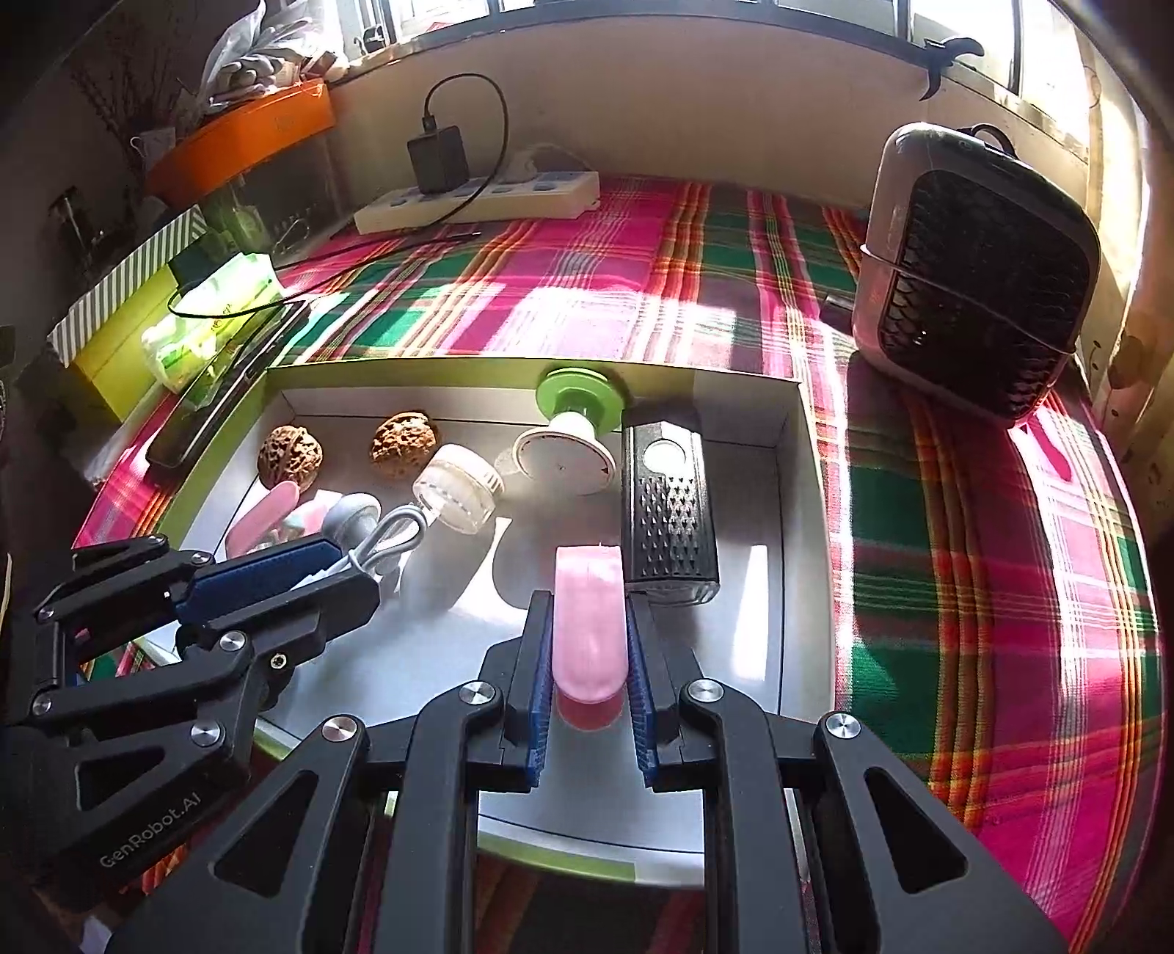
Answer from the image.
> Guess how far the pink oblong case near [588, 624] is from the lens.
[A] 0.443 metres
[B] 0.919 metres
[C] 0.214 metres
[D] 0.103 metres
D
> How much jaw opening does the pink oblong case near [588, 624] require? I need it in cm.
1.7 centimetres
